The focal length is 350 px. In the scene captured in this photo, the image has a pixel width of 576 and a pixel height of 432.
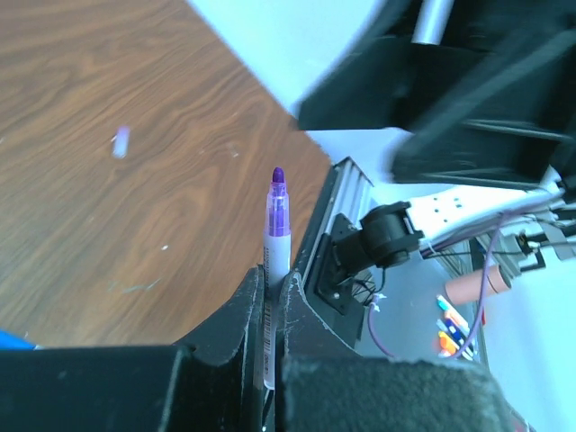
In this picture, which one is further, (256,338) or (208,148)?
(208,148)

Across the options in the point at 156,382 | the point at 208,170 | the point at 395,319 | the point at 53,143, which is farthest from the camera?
the point at 395,319

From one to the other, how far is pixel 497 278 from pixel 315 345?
863mm

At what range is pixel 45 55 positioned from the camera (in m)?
0.383

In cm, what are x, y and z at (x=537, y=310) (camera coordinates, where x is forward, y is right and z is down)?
(239.4, 168.4, 63.5)

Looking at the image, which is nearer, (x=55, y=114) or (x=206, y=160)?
(x=55, y=114)

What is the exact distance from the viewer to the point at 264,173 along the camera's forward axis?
572mm

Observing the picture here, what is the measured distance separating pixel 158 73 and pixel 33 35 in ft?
0.486

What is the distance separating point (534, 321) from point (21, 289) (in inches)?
112.57

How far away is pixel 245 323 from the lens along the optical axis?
89 millimetres

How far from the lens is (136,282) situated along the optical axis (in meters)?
0.346

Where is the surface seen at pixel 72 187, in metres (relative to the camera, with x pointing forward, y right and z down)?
(0.341, -0.217, -0.031)

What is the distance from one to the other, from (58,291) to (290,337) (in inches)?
11.65

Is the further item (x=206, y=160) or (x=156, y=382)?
(x=206, y=160)

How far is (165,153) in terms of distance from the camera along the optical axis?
443 millimetres

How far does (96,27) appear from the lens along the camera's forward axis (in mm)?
454

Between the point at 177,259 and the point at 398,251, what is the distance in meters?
0.301

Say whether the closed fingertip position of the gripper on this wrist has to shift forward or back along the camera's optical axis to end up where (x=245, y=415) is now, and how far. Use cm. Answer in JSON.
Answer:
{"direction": "back", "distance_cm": 8.8}

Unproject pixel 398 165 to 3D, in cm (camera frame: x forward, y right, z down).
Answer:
(12.7, 3.8, -2.0)

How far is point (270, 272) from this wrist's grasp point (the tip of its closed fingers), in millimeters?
11

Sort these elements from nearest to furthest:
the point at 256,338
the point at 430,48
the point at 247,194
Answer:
the point at 256,338 → the point at 430,48 → the point at 247,194

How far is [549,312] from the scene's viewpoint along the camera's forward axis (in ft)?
7.638

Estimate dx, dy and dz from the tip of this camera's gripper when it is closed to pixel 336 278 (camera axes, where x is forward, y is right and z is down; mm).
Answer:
(416, 76, 71)

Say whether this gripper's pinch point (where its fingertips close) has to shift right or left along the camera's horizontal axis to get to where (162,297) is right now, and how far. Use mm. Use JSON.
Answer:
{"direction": "left", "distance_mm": 126}

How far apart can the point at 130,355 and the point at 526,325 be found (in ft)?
9.653

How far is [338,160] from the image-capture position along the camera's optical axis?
0.825 meters

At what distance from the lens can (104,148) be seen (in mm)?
385
